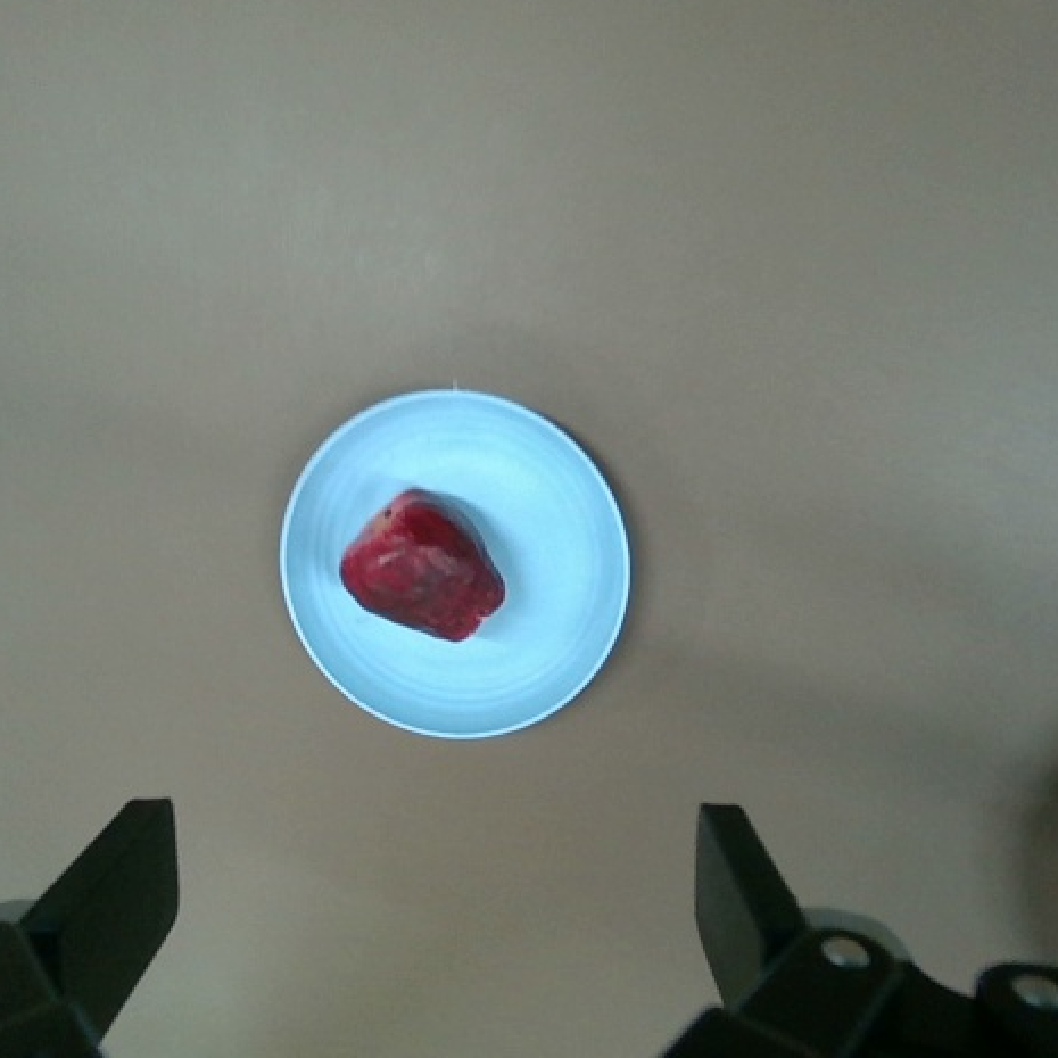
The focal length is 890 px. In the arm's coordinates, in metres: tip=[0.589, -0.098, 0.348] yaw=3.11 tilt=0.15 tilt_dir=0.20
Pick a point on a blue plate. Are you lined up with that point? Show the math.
Blue plate: pixel (551, 558)
Spot straight below the gripper: (562, 557)
Error right in the picture: about -0.006 m
Error up in the picture: about -0.001 m
Picture right, in the arm's axes = (cos(yaw), sin(yaw)) = (cos(3.11), sin(3.11)) = (-1.000, 0.032)
Picture up, in the arm's axes = (-sin(yaw), cos(yaw)) = (-0.032, -1.000)
Move = error right * picture right + error up * picture up = -0.006 * (-1.000, 0.032) + (-0.001) * (-0.032, -1.000) = (0.006, 0.001) m
Target = tip + move = (0.589, -0.098) + (0.006, 0.001) = (0.595, -0.097) m
Distance to move = sqrt(0.006^2 + 0.001^2) = 0.006 m
Lined up (within 0.02 m)? 0.006 < 0.02, so yes
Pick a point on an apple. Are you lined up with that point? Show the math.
Apple: pixel (424, 567)
Spot straight below the gripper: (562, 557)
Error right in the picture: about -0.065 m
Error up in the picture: about 0.004 m
Picture right, in the arm's axes = (cos(yaw), sin(yaw)) = (cos(3.11), sin(3.11)) = (-1.000, 0.032)
Picture up, in the arm's axes = (-sin(yaw), cos(yaw)) = (-0.032, -1.000)
Move = error right * picture right + error up * picture up = -0.065 * (-1.000, 0.032) + 0.004 * (-0.032, -1.000) = (0.065, -0.006) m
Target = tip + move = (0.589, -0.098) + (0.065, -0.006) = (0.654, -0.104) m
Distance to move = sqrt(0.065^2 + (-0.006)^2) = 0.065 m
Lined up (within 0.02 m)? 0.065 >= 0.02, so no
